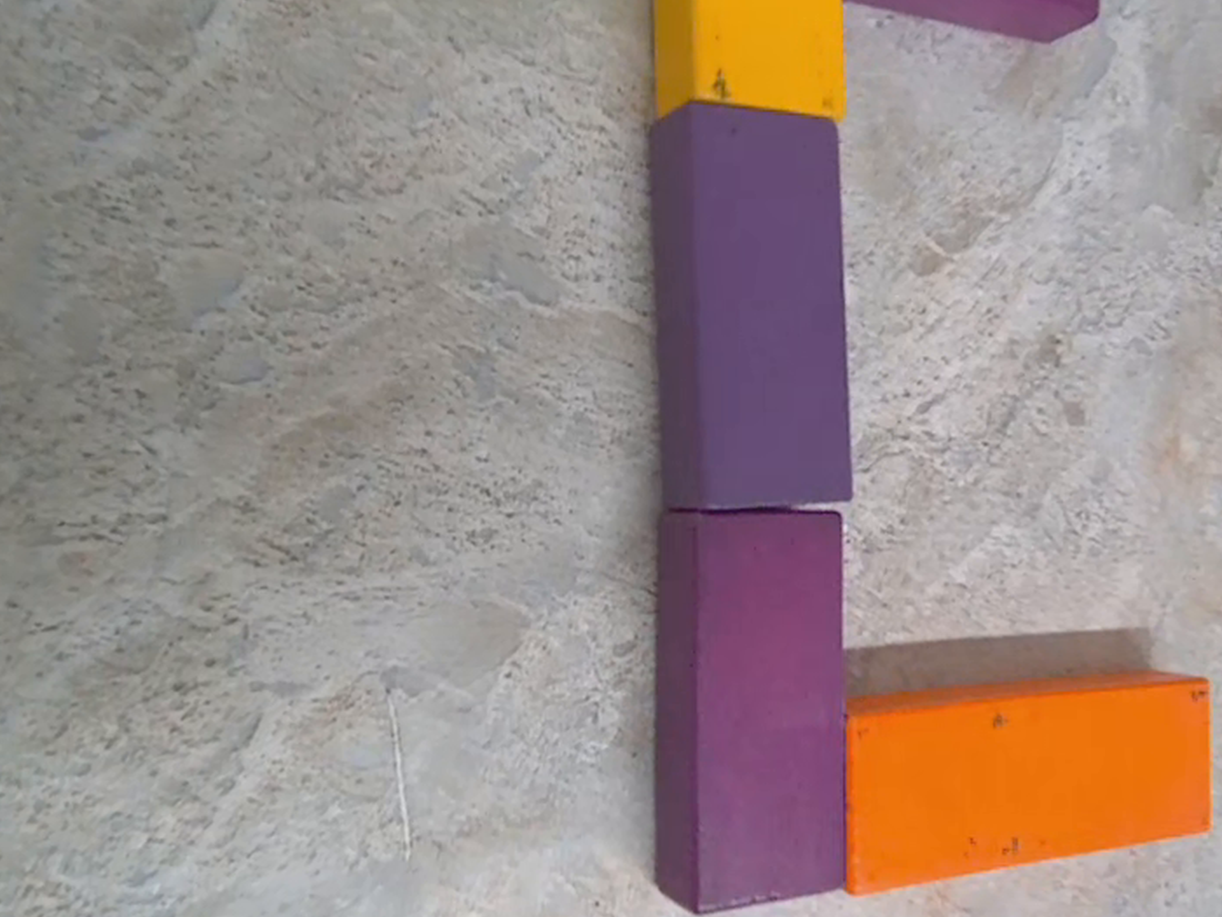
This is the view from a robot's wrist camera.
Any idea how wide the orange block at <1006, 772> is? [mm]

30 mm

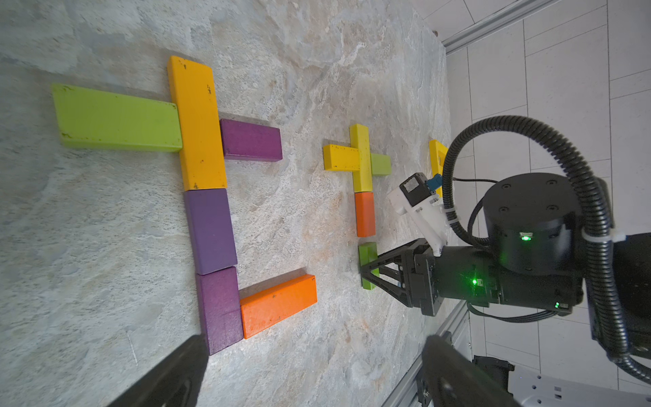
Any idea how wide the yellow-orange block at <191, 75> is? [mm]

28 mm

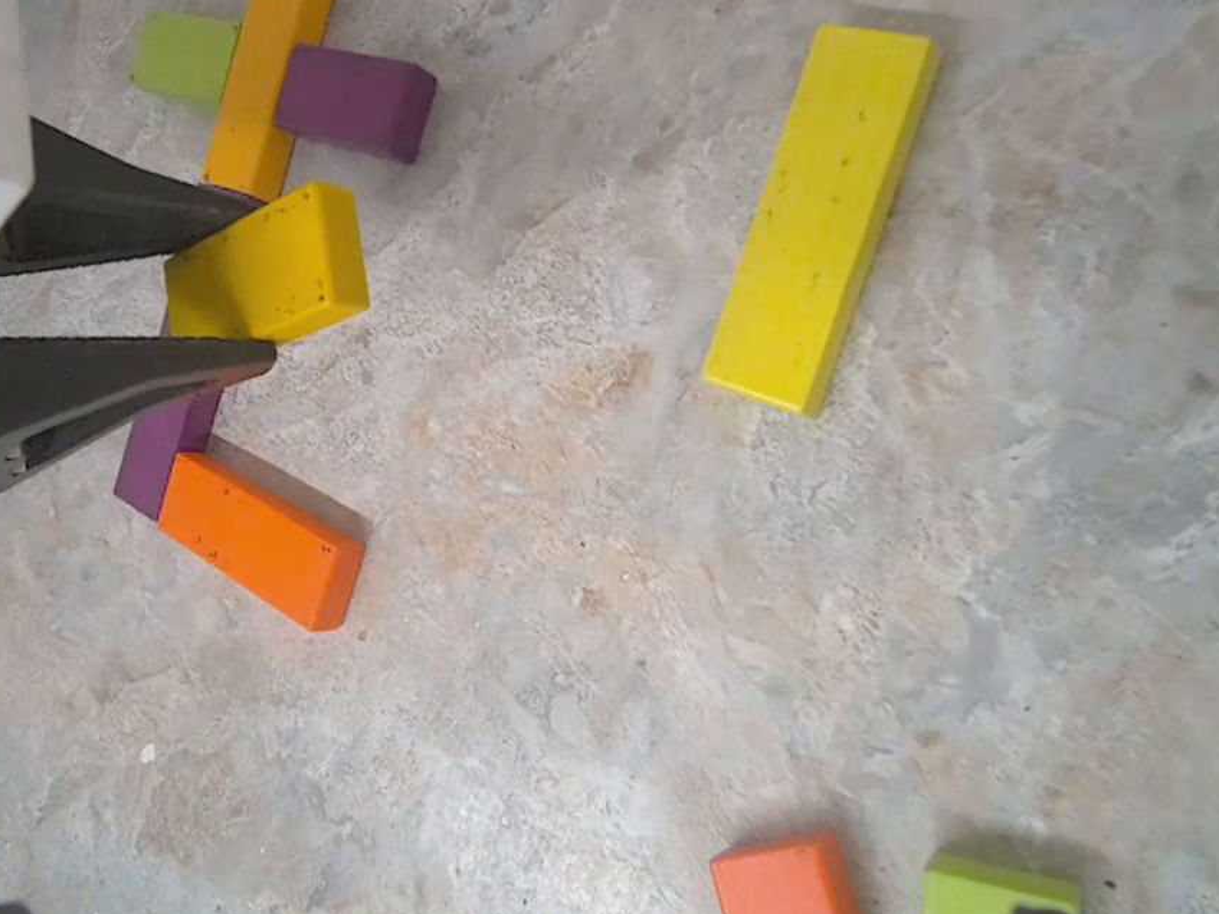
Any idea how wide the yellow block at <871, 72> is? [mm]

31 mm

